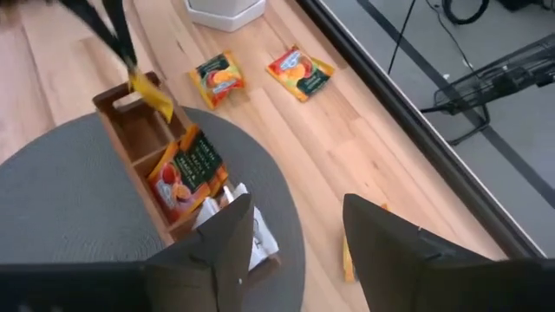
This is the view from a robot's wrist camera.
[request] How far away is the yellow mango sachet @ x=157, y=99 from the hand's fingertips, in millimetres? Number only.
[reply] 198
